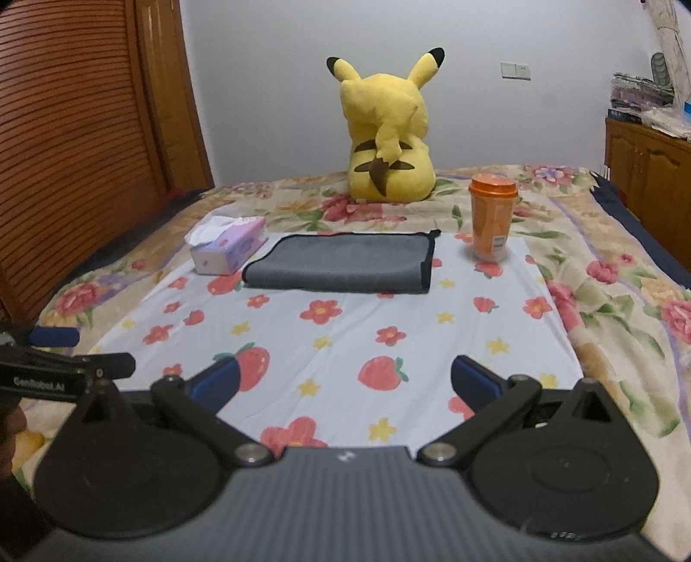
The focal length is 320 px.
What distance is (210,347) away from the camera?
0.393 meters

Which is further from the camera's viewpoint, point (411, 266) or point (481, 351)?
point (411, 266)

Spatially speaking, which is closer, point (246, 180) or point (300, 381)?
point (300, 381)

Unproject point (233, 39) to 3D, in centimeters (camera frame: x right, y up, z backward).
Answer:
(-70.4, 150.6, -144.8)

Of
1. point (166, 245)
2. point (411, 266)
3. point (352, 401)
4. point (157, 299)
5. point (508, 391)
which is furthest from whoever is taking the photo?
point (166, 245)

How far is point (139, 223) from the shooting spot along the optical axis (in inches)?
32.92

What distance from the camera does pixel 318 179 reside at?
3.647 ft

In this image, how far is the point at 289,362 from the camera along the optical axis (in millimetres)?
358

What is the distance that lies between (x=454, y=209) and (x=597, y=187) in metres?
0.550

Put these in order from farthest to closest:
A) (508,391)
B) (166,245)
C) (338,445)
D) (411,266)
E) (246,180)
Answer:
(246,180) → (166,245) → (411,266) → (338,445) → (508,391)

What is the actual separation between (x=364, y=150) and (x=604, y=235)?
0.640m

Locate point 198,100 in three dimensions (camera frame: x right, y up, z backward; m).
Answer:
(-1.008, 1.232, -1.718)

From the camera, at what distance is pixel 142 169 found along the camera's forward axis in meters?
0.879

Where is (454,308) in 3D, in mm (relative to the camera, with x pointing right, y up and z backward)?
(142, -33, -406)

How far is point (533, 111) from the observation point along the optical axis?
136.2 centimetres

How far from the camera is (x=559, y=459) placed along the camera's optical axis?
1.78 inches

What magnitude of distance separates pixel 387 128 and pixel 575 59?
150.6cm

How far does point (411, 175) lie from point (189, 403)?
0.793 metres

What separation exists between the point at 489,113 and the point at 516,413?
1836 mm

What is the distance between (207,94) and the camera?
1691mm

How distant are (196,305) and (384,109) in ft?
1.957

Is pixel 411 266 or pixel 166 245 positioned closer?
pixel 411 266

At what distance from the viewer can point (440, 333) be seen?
37.1cm
